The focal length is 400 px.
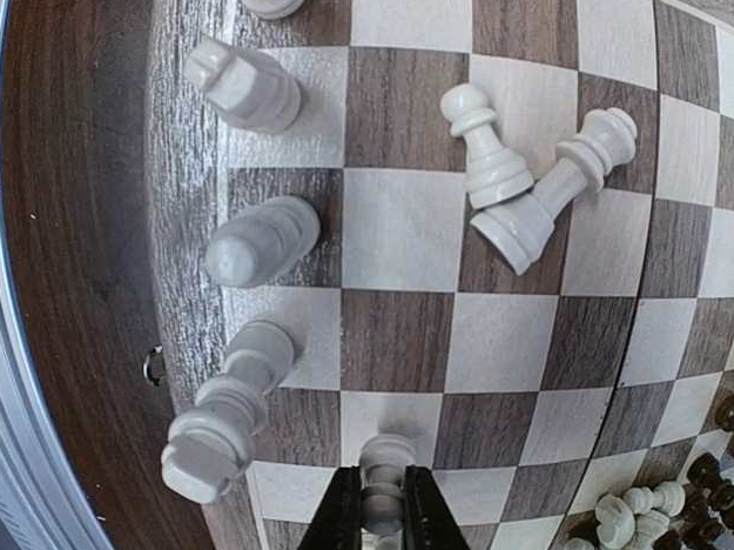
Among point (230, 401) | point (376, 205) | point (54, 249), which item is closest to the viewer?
point (230, 401)

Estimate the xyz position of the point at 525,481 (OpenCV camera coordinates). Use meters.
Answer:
(0.055, 0.072, 0.119)

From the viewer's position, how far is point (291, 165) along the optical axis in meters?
0.094

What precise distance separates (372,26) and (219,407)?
91 mm

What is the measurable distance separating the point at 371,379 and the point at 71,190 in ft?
0.420

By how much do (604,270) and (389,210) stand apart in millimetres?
63

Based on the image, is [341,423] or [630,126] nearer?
[630,126]

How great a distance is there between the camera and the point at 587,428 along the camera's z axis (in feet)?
0.372

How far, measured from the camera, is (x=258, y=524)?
0.128 meters

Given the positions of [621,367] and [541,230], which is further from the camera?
[621,367]

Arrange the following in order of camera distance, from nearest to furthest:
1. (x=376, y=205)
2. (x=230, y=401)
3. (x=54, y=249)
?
(x=230, y=401)
(x=376, y=205)
(x=54, y=249)

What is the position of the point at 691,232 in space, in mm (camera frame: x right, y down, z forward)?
(101, -13, 95)

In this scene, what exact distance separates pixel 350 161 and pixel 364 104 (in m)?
0.015

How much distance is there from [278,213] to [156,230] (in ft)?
0.161

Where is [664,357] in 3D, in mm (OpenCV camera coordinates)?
(100, 28, 106)

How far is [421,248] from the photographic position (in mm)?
99

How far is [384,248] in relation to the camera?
0.325 ft

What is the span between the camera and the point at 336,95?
0.293ft

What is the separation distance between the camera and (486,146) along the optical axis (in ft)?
0.270

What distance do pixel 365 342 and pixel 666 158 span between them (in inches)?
4.05

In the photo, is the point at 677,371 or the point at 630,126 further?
the point at 677,371

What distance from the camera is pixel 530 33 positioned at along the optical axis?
0.083m

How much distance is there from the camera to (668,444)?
117 millimetres
